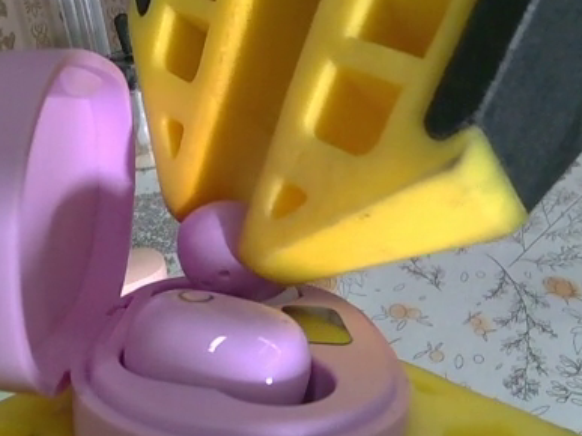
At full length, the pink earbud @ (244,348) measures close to 0.020 meters.
